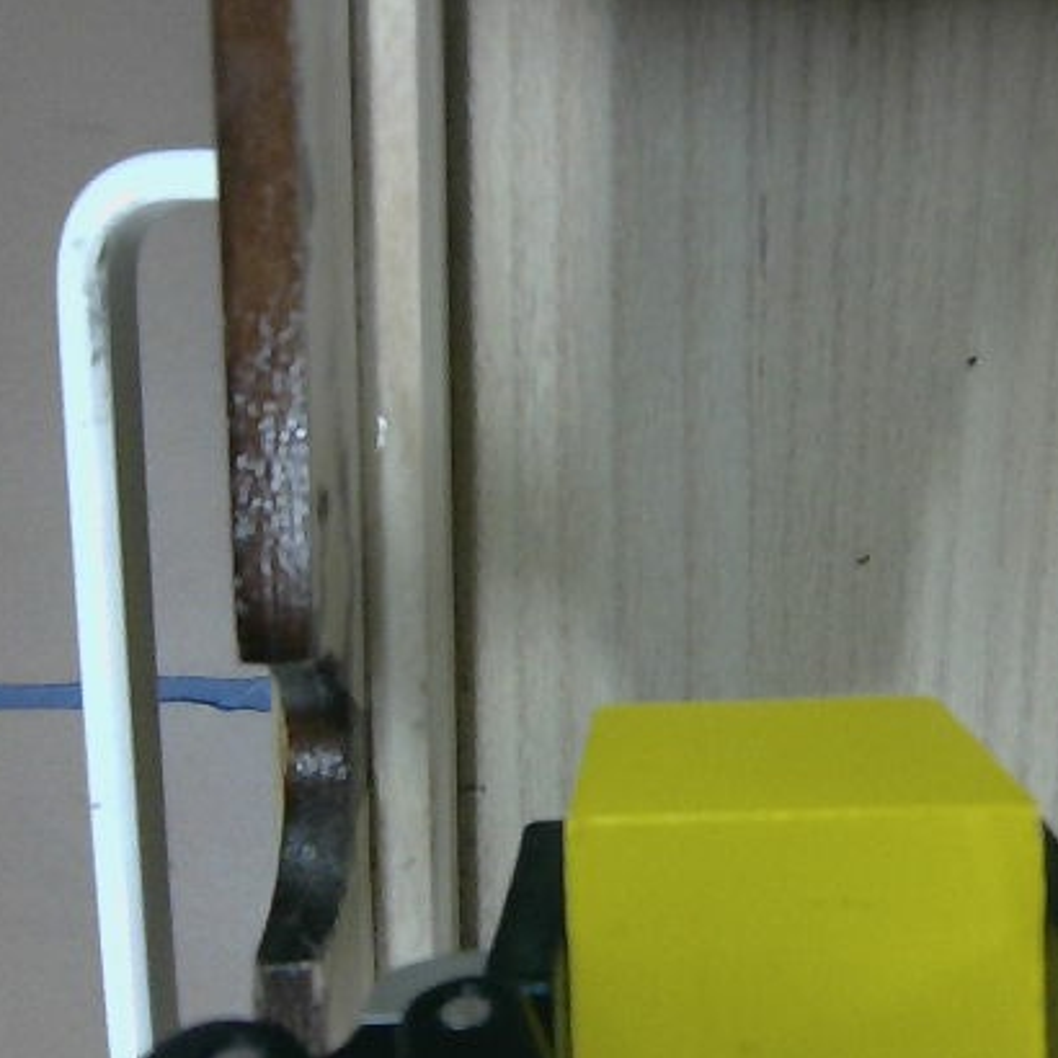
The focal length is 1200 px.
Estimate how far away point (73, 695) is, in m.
0.337
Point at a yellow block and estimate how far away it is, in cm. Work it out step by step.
Location: (806, 881)
Edges: (566, 883), (1041, 883)
Size in the image = 1041 - 566 = 475 px
Actual size ≈ 5.0 cm
Distance = focal length × actual size / size in the image = 1200 × 5.0 / 475 = 12.6 cm
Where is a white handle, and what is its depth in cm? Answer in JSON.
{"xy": [107, 223], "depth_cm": 17.3}
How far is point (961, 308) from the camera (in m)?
0.222
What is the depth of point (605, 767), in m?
0.141
